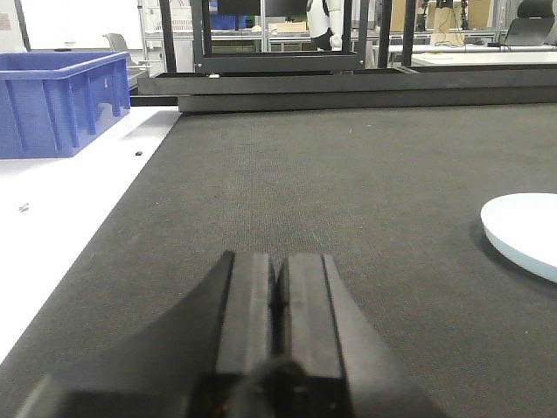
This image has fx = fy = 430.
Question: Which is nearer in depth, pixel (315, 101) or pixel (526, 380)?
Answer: pixel (526, 380)

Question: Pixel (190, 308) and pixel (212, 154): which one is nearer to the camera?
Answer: pixel (190, 308)

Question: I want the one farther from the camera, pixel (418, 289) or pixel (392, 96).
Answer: pixel (392, 96)

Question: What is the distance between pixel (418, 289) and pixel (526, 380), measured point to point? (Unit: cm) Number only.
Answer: 10.2

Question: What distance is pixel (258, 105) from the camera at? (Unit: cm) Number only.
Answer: 100.0

